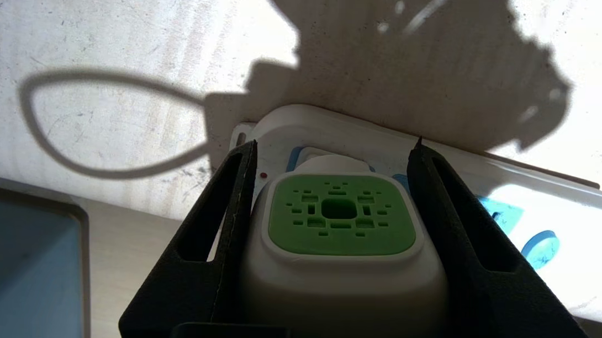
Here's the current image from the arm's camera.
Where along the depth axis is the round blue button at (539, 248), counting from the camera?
153 mm.
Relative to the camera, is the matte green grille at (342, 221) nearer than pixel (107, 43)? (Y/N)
Y.
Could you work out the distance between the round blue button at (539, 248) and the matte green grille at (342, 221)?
117 mm.
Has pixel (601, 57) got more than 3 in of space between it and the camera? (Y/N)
Y.
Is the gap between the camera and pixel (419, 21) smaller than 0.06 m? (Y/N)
N.
